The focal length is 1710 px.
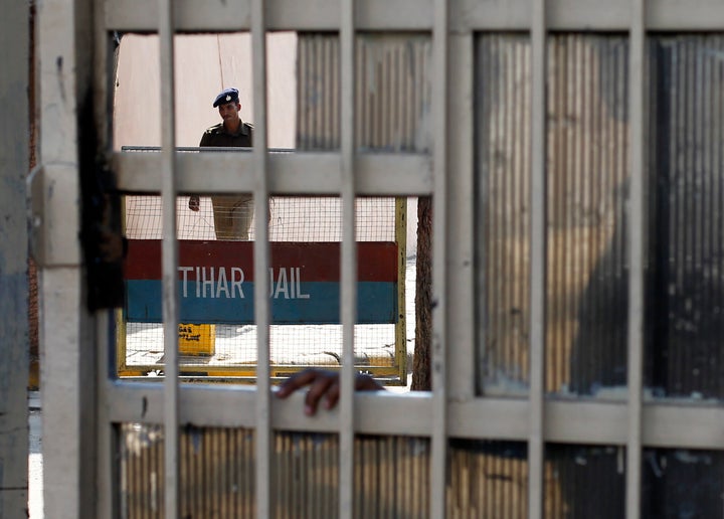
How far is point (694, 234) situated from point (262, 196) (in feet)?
3.36

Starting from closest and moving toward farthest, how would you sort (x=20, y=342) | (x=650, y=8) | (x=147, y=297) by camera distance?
(x=650, y=8), (x=20, y=342), (x=147, y=297)

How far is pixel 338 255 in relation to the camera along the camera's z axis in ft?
41.4

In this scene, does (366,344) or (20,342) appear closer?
(20,342)

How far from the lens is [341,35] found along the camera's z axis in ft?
13.4

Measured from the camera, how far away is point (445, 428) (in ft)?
13.5

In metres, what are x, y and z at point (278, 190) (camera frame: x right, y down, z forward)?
(-0.20, -0.17, 4.13)

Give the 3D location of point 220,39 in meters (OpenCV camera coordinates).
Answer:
(-2.02, -3.14, 24.36)

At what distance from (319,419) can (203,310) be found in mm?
8607

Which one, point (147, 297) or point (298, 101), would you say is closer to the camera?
point (298, 101)

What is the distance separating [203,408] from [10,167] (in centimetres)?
130

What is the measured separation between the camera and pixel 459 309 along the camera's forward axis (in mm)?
4102

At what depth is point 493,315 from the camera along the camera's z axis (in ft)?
13.5

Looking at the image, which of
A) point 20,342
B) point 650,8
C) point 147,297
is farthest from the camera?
point 147,297

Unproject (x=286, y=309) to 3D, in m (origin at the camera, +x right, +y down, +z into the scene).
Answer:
(-0.56, 0.37, 12.68)

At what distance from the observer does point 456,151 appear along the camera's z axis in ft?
13.3

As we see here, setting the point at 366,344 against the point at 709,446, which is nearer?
the point at 709,446

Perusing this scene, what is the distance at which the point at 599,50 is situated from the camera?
13.2 ft

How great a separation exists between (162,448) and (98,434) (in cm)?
17

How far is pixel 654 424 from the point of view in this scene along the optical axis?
4004 mm

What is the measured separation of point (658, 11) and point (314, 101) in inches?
34.4

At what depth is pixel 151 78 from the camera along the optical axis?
861 inches

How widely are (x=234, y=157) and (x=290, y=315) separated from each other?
28.0ft
